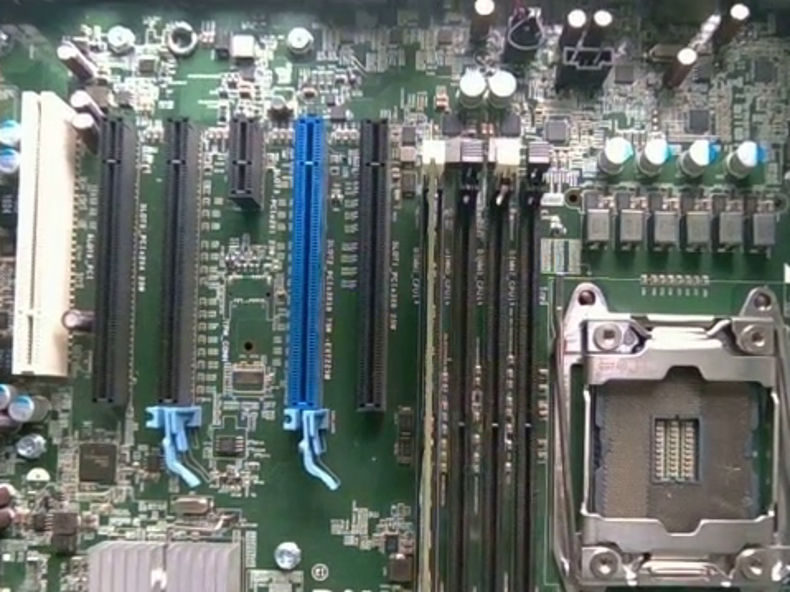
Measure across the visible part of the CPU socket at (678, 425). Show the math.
Real span ≈ 8.4 cm
Edge pixels: (676, 586), (681, 315)
Span in the image = √((681 − 676)² + (586 − 315)²) = 271 px
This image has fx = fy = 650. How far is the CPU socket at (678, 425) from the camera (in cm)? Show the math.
Distance = focal length × real span ÷ span in the image = 650 × 8.4 ÷ 271 = 20.1 cm
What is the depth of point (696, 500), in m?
0.20
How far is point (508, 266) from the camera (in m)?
0.21
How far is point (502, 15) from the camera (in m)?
0.21
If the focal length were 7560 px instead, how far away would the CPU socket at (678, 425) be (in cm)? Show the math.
Distance = focal length × real span ÷ span in the image = 7560 × 8.4 ÷ 271 = 234.3 cm
